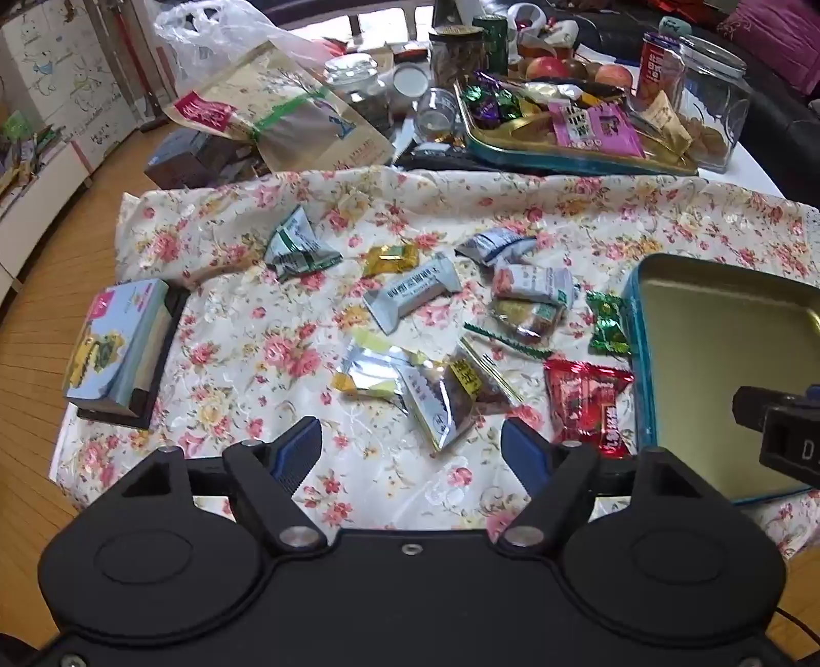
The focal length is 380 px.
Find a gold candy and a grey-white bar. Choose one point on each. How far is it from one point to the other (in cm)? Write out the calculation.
Gold candy: pixel (391, 258), depth ≈ 32.7 cm
Grey-white bar: pixel (410, 297), depth ≈ 29.4 cm
Difference in the image plane ≈ 4.1 cm
Depth difference = 32.7 − 29.4 = 3.3 cm
Total distance = √(difference in the image plane² + depth difference²) = √(4.1² + 3.3²) = 5.3 cm
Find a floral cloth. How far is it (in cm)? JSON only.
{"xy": [246, 328], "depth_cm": 31.9}
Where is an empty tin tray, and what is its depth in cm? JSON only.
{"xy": [717, 318], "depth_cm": 26.6}
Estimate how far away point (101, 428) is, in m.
0.27
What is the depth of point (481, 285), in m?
0.32
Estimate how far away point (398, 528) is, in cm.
21.8
